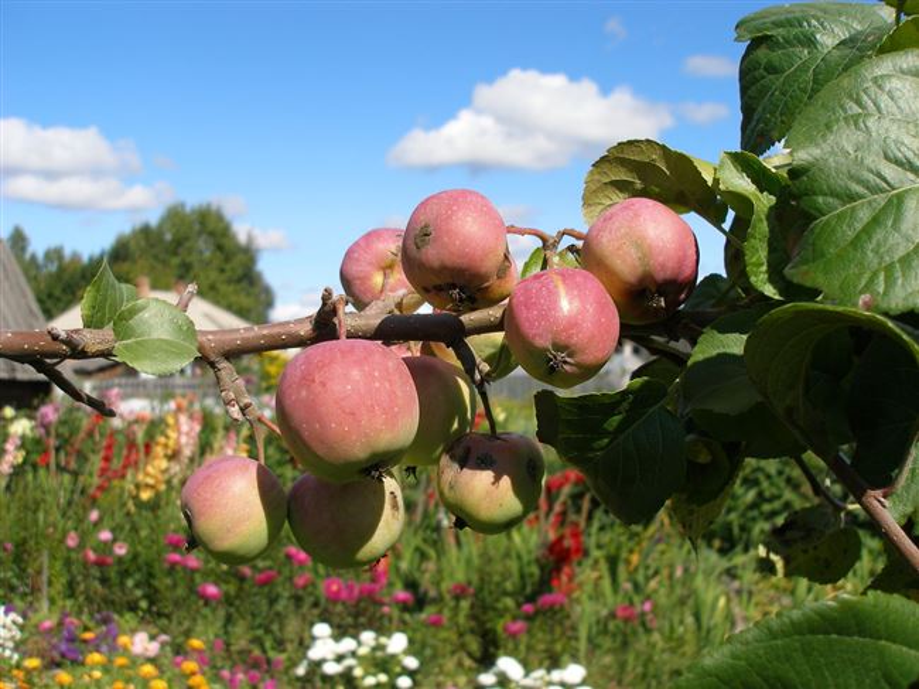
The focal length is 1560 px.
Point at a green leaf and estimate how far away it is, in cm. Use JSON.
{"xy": [731, 389], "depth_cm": 61.8}
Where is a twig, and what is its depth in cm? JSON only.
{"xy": [71, 388], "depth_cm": 73.3}
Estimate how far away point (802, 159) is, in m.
0.558
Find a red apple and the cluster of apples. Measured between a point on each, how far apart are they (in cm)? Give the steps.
Red apple: at (347, 408), depth ~ 61.9 cm
Cluster of apples: at (429, 389), depth ~ 67.4 cm
Gap across the image ~ 3.2 cm
Depth gap = 67.4 - 61.9 = 5.5 cm
Distance = sqrt(gap across the image**2 + depth gap**2) = sqrt(3.2**2 + 5.5**2) = 6.4 cm
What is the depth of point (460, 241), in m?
0.649
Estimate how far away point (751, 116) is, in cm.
70.0
